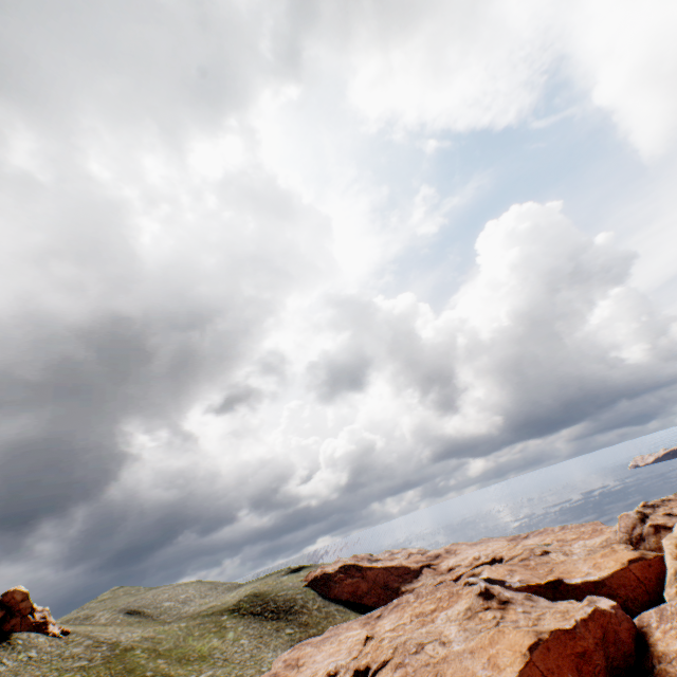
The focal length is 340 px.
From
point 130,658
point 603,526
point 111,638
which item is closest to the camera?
point 130,658

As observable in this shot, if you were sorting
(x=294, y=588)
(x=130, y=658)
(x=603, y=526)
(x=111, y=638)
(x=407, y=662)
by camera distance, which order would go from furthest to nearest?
(x=603, y=526) > (x=294, y=588) > (x=111, y=638) > (x=130, y=658) > (x=407, y=662)

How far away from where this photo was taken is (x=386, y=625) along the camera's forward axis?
53812mm

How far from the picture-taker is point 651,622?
131ft

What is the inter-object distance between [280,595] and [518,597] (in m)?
46.3

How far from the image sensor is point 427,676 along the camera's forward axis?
35.8m

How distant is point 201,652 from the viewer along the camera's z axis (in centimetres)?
5375

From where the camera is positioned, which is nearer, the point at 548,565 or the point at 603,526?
the point at 548,565

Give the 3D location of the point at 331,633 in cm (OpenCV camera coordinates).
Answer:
(-112, 4803, 5519)

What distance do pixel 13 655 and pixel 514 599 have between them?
74.4m

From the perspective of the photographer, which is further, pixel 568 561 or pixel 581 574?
pixel 568 561

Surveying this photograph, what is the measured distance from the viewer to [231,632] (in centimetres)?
5900

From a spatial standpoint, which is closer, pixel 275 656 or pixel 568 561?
pixel 275 656

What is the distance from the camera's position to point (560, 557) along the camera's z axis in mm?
62531

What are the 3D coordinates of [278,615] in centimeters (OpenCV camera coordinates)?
(-1113, 5153, 6306)

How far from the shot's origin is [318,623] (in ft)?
198

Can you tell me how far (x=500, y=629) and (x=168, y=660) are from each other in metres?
49.0

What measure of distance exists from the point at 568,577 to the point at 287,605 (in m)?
49.4

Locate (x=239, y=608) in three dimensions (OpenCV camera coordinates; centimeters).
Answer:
(-1947, 5320, 6662)

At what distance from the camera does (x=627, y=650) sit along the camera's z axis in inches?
1517

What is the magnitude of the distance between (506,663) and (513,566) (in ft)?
112

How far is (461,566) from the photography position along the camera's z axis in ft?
236

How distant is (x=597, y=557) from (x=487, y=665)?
37.0 meters
